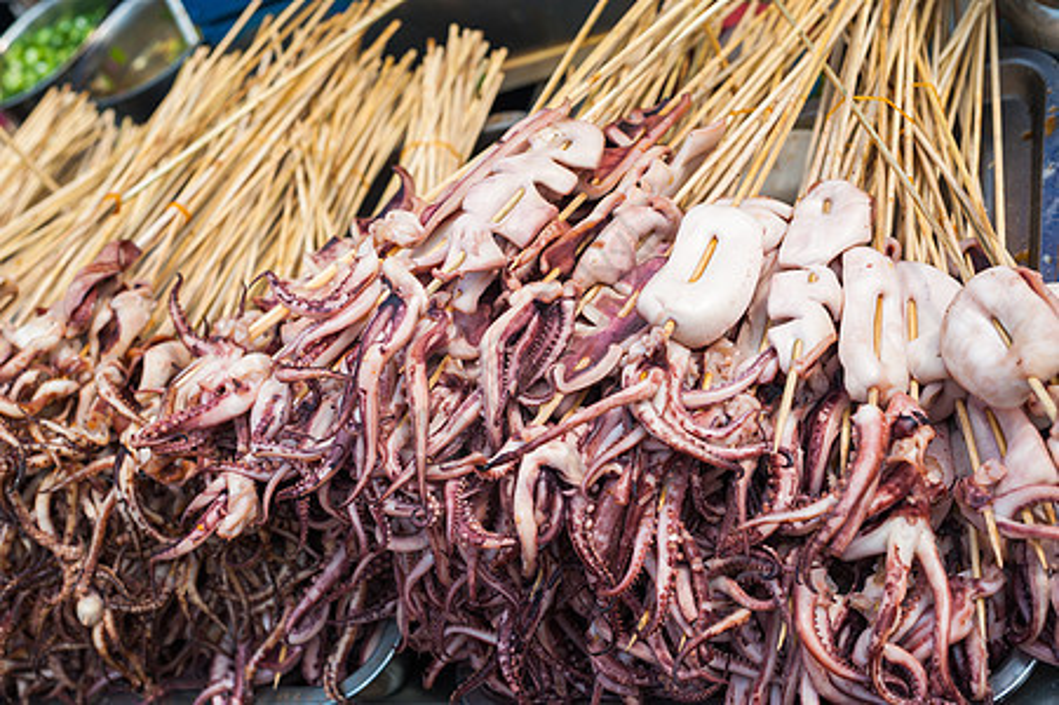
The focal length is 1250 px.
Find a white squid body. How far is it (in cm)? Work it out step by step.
Pixel: (862, 325)
Edge pixels: (867, 247), (884, 400)
Apparent size = sqrt((884 - 867)^2 + (400 - 247)^2) = 154 px
Physical size ≈ 7.0 cm
Depth = focal length * physical size / apparent size = 1250 * 7.0 / 154 = 56.8 cm
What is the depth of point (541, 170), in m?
0.652
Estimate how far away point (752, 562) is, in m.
0.585
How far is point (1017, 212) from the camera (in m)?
0.753
